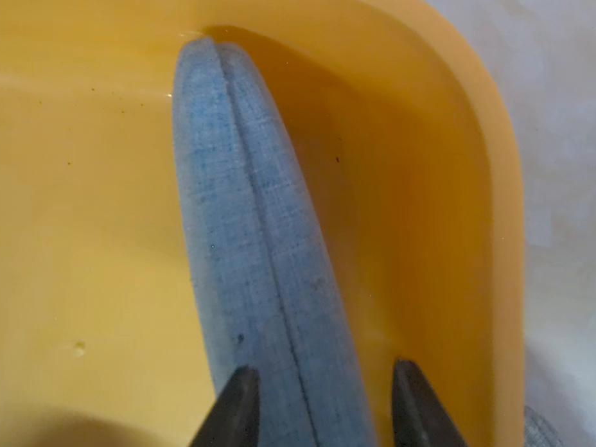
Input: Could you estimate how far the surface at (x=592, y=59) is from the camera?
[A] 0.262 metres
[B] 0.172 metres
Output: B
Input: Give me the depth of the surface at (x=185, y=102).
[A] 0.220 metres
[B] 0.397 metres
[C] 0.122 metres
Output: C
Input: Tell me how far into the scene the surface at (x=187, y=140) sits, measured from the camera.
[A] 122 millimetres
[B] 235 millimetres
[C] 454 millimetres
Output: A
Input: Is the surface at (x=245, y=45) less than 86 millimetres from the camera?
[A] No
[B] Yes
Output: A
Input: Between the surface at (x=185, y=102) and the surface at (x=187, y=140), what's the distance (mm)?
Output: 10 millimetres
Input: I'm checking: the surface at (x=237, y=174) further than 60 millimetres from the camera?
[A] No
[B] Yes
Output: B
